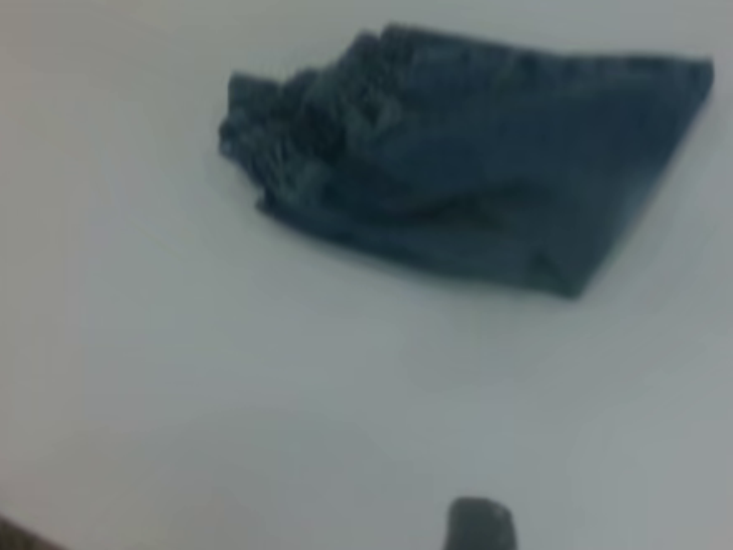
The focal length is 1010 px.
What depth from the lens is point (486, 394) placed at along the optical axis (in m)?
0.627

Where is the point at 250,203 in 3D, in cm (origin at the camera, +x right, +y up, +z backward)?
(-8.6, 5.3, -74.8)

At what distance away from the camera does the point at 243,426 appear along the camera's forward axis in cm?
66.0

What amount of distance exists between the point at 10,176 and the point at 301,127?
267 mm

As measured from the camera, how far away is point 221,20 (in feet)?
2.797

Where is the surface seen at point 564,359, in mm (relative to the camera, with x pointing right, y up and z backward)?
(123, -53, -625)

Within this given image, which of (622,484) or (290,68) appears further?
(290,68)

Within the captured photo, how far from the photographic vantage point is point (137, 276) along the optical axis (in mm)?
743

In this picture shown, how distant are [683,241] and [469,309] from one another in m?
0.143

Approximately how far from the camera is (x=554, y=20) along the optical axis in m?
0.766

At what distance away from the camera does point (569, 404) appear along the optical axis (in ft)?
2.004

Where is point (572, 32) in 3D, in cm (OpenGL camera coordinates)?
(15.4, 18.1, -75.7)

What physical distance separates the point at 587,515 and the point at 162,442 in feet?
0.918

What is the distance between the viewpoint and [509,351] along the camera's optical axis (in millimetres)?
636

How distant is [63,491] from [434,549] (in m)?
0.254

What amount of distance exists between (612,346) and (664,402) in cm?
4.7

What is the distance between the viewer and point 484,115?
67.2 centimetres

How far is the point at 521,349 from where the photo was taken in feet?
2.082

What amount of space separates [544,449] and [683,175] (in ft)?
0.690
